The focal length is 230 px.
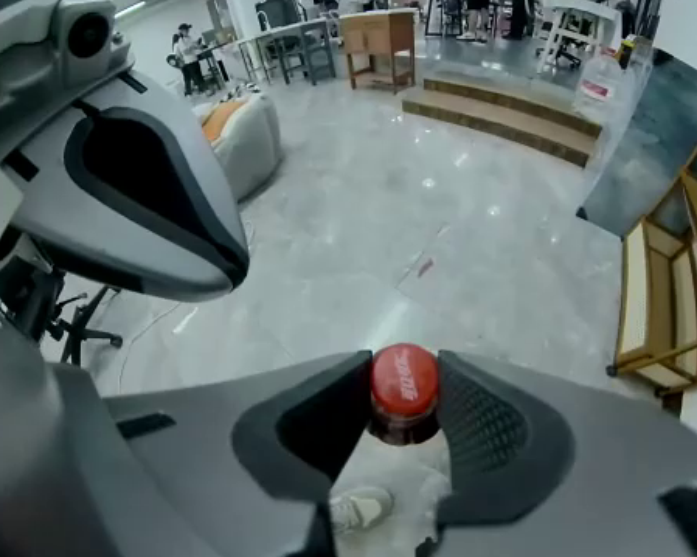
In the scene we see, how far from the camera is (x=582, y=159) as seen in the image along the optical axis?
33.25 inches

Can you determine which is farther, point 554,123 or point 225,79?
point 225,79

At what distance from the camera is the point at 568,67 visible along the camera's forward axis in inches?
50.21

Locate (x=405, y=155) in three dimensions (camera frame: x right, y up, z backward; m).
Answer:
(0.316, 0.719, -1.228)

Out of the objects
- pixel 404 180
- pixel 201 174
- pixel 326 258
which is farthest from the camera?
pixel 404 180

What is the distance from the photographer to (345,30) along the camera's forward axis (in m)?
1.534

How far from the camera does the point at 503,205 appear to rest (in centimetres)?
89.4

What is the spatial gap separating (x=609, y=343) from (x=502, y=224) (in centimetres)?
64.8

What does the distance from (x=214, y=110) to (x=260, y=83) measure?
309.3 centimetres

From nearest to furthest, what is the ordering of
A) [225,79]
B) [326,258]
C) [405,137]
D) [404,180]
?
1. [326,258]
2. [404,180]
3. [405,137]
4. [225,79]

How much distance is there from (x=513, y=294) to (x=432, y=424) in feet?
2.655

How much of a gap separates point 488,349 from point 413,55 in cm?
255.4

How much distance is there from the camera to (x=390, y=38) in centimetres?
135.6

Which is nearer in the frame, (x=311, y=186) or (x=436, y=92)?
(x=311, y=186)

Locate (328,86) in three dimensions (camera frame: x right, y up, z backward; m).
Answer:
(-0.359, 2.256, -2.293)

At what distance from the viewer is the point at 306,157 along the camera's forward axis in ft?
4.732

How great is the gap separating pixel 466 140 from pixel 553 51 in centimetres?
238.7

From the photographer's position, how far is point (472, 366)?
9.1 cm

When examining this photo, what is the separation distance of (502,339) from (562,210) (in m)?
0.754

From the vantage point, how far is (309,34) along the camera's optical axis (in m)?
2.051

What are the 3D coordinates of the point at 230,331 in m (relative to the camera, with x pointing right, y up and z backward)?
(-0.469, -0.213, -0.932)

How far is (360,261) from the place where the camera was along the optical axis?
37.03 inches

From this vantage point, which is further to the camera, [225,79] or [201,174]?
[225,79]
